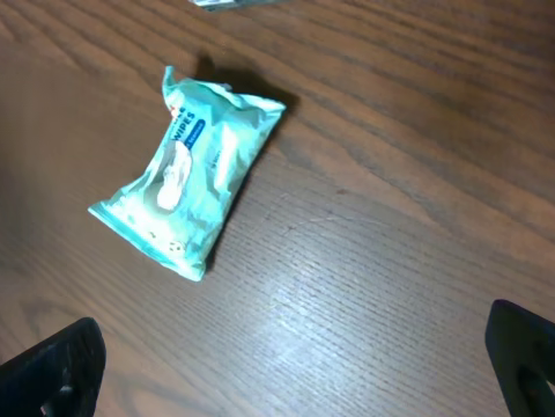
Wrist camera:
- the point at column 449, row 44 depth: 7 inches.
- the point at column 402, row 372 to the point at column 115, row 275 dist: 8 inches.
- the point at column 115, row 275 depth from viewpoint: 11 inches.
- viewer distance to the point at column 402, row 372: 8 inches.
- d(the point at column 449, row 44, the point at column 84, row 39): 10 inches.
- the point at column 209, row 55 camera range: 9 inches.
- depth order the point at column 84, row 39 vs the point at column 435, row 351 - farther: The point at column 84, row 39.
